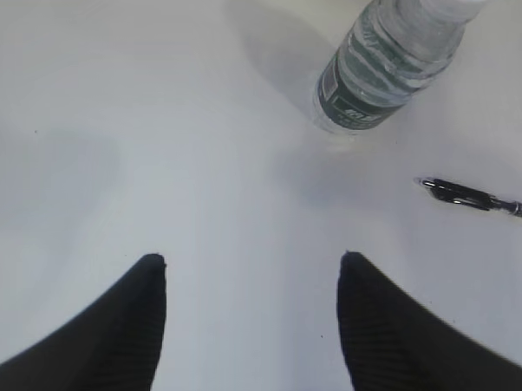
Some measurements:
fingertip plane to the bottle seen at column 405, row 37: 12.5cm
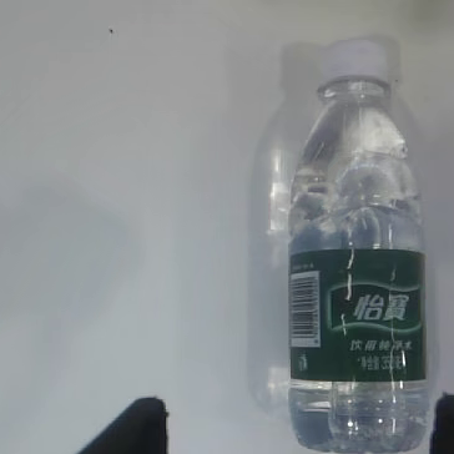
fingertip plane to the cap seen at column 351, row 56: 18.7cm
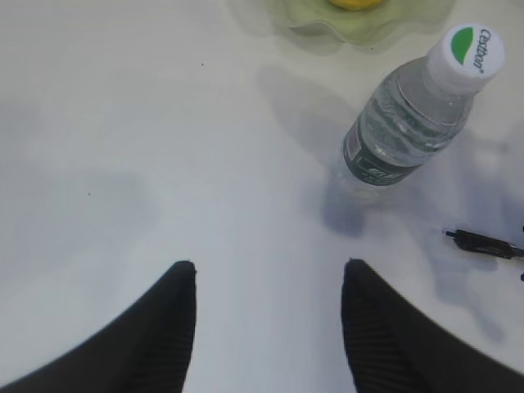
fingertip plane to the cap: 9.9cm
